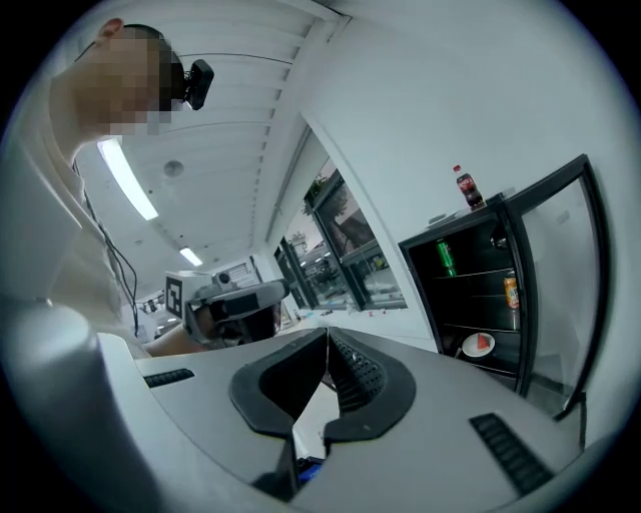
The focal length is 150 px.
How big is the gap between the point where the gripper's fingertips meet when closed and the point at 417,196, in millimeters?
858

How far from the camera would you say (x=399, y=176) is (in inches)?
29.40

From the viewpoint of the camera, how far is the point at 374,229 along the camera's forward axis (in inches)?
39.48

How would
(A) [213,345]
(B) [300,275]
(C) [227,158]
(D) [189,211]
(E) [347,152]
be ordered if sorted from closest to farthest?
1. (A) [213,345]
2. (E) [347,152]
3. (C) [227,158]
4. (D) [189,211]
5. (B) [300,275]

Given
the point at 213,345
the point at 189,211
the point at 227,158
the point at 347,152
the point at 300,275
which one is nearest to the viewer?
the point at 213,345

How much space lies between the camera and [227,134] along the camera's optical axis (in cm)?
125.4

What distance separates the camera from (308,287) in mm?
3027

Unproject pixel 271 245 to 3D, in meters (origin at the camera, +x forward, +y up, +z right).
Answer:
(3.622, 0.235, -1.368)

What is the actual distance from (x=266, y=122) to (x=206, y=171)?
3.246 feet

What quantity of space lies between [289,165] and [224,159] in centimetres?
86.8

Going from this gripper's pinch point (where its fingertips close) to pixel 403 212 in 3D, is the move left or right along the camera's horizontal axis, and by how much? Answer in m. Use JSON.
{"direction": "right", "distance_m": 0.447}

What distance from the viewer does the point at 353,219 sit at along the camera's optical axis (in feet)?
5.047

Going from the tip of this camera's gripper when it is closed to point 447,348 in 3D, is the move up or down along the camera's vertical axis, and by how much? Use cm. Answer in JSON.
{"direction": "down", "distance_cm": 33.6}

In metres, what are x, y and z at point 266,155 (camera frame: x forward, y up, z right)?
(1.799, 1.384, -0.835)

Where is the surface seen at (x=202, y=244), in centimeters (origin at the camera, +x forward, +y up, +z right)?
(281.2, 23.3, -276.3)

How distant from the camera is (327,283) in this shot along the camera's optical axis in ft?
8.014

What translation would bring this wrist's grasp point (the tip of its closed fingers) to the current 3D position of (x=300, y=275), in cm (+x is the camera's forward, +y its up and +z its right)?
(298.5, -35.4, -53.3)

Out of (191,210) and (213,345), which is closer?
(213,345)

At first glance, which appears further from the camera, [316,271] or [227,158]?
[316,271]

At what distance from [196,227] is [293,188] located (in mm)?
1999

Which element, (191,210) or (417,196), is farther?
(191,210)

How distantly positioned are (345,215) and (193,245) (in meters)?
3.231

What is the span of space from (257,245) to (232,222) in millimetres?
1284

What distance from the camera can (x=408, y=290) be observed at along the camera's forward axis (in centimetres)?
93.0

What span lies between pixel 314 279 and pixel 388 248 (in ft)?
6.263

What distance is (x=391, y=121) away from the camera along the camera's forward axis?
638 millimetres

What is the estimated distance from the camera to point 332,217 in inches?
69.77
